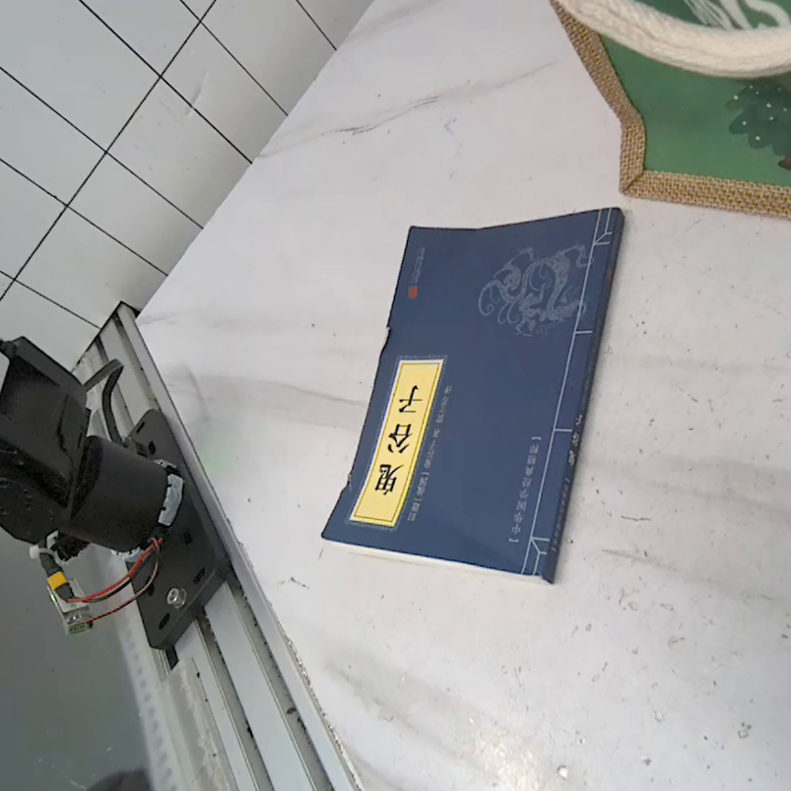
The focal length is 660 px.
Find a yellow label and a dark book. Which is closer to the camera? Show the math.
Yellow label: pixel (417, 376), depth ≈ 37.0 cm
Dark book: pixel (456, 492), depth ≈ 32.5 cm
Depths: 32.5 < 37.0
Answer: dark book
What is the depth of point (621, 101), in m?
0.317
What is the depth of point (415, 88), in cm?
53.0
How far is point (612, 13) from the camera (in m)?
0.224
